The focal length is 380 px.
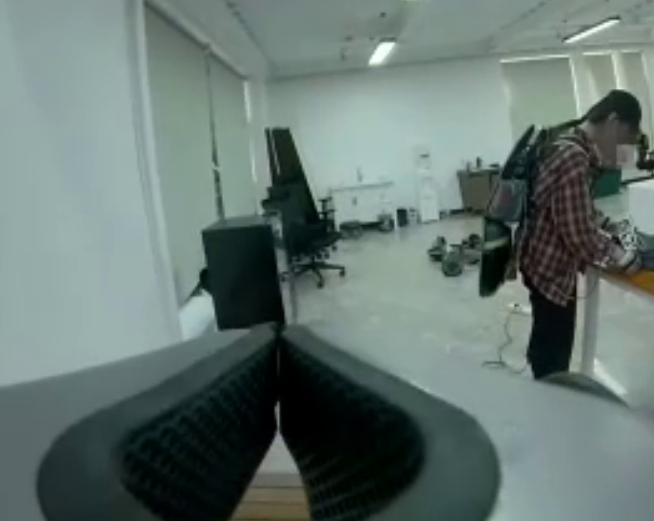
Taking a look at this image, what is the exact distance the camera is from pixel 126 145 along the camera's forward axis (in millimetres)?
1450

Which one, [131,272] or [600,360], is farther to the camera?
[600,360]

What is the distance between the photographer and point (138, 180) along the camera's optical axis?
1585mm

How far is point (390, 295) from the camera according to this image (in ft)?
11.640

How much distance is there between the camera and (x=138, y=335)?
157.2 cm

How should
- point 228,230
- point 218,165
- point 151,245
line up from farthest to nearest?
1. point 218,165
2. point 228,230
3. point 151,245

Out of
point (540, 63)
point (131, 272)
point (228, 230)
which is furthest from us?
point (540, 63)

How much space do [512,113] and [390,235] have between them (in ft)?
7.401

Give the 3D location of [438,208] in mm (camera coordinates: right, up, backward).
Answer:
(1452, 638, -4875)

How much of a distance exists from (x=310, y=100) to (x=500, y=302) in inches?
125.23

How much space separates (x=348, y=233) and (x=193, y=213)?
2565mm

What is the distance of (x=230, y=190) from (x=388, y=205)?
2.088 meters

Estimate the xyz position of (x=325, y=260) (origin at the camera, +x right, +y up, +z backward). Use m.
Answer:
(-0.013, -0.005, -4.667)

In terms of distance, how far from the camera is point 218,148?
3446 millimetres

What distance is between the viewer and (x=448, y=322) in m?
2.923

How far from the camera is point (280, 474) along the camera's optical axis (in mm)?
1573

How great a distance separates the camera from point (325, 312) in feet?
10.900

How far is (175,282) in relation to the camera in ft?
8.124

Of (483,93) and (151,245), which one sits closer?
(151,245)

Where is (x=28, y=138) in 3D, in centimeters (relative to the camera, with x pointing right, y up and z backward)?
(-88.2, 31.0, -86.8)

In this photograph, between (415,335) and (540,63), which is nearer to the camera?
(415,335)

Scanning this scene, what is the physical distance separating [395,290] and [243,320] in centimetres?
184.6

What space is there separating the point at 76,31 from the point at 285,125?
3756 mm
